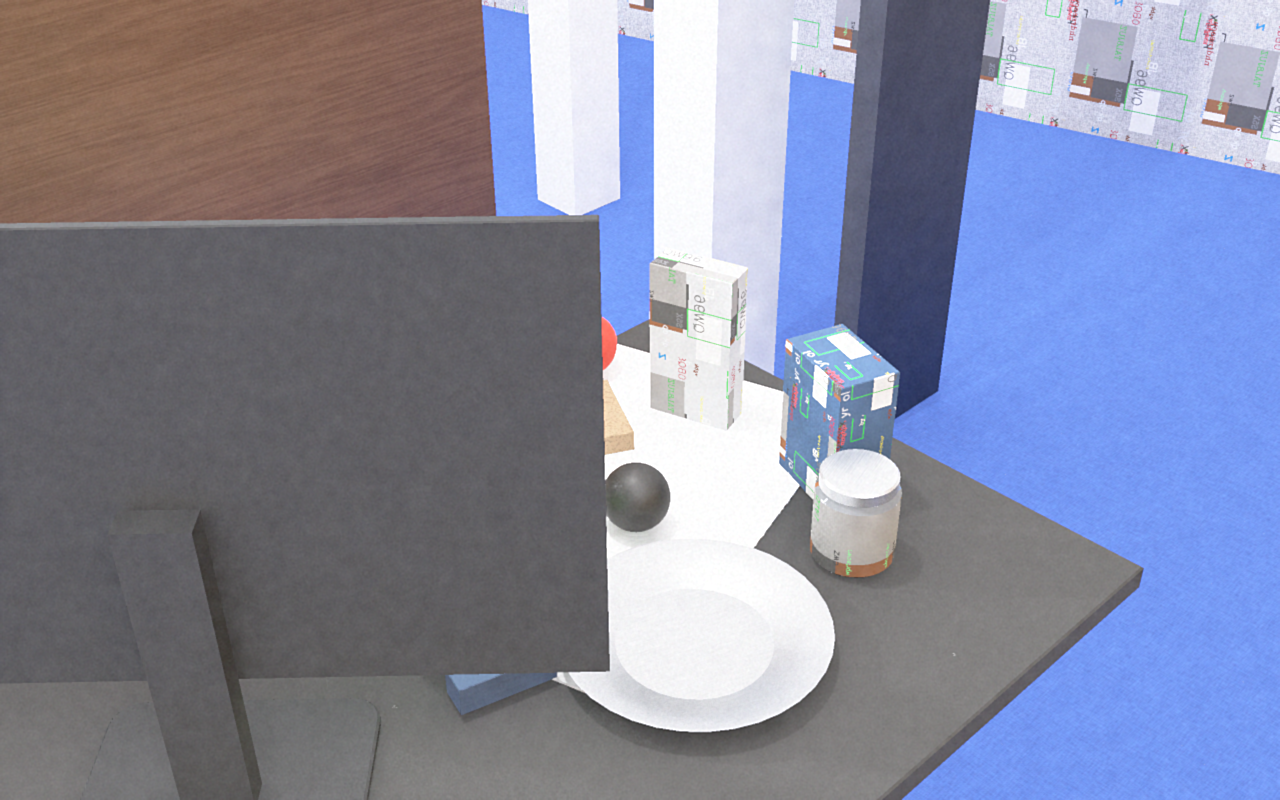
[request] How far apart, point to point, are the box @ 833,401 and the ball @ 637,496?
[reply] 0.7 feet
[request] Check whether the width of the jar @ 855,513 is under 0.2 feet. Return a boolean.
[reply] false
[request] Guess how far the ball @ 637,496 is from the lens.
[reply] 4.4 feet
